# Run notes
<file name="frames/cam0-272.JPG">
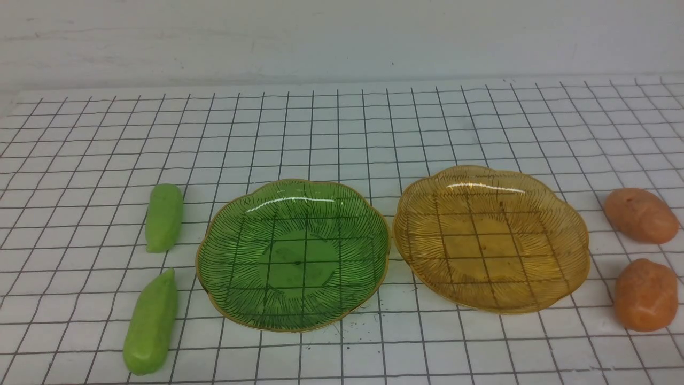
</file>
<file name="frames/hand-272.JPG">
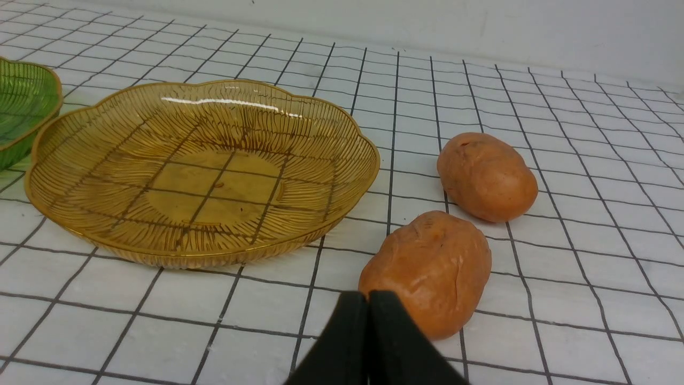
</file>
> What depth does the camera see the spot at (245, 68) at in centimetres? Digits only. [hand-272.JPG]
60.6
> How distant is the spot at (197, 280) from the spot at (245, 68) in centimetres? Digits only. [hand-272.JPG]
36.8
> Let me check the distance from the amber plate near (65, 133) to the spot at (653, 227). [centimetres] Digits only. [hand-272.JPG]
49.1
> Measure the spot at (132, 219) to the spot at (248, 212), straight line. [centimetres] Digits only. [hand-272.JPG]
8.1
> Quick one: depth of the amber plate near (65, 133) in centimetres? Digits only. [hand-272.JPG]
37.8
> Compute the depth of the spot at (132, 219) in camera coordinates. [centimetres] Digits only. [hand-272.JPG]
35.0
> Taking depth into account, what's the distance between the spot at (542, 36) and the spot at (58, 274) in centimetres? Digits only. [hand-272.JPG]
67.9
